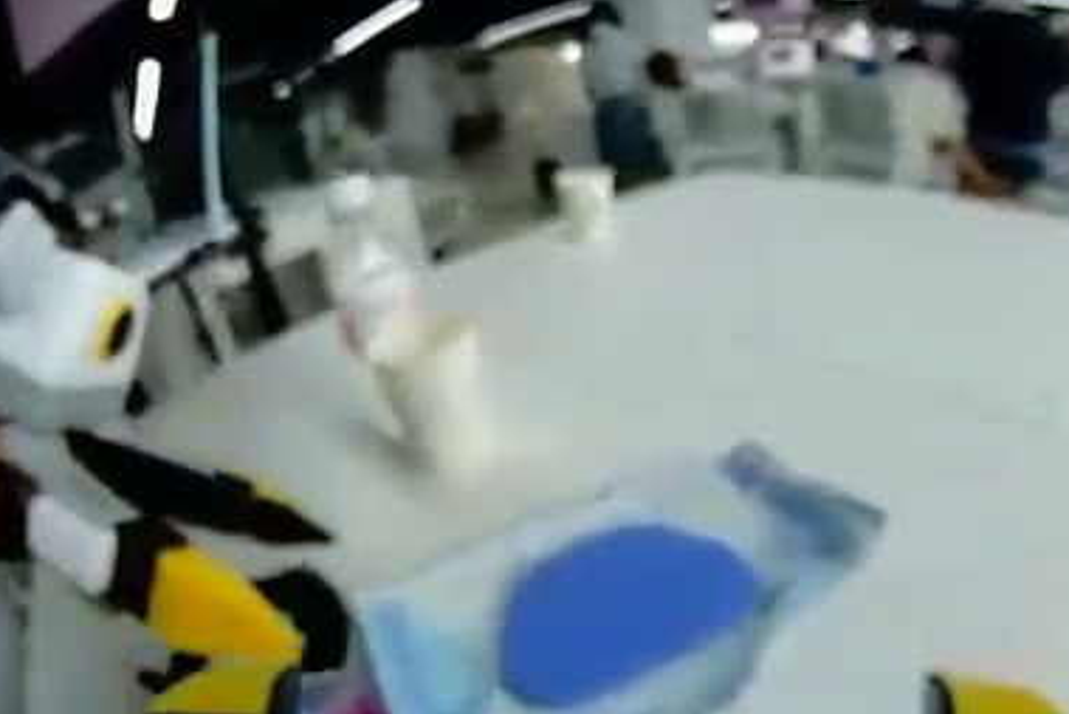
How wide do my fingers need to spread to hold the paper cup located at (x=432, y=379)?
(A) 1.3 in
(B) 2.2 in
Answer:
(B)
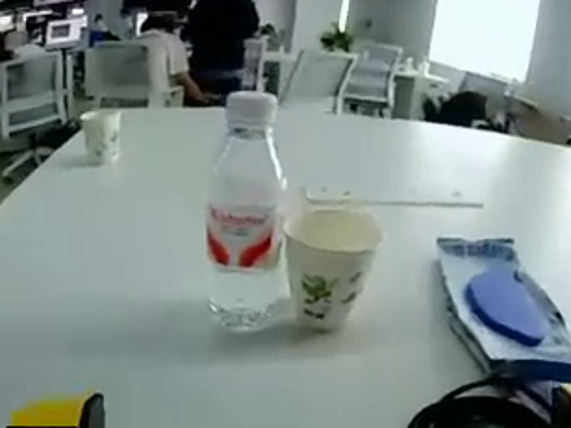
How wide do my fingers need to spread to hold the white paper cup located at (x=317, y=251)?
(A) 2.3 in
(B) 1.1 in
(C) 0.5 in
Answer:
(A)
